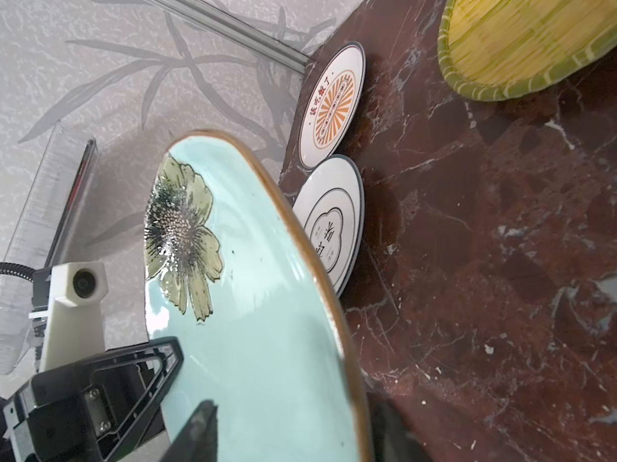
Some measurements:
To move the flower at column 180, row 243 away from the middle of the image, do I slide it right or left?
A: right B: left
B
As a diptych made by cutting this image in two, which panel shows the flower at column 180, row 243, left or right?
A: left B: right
A
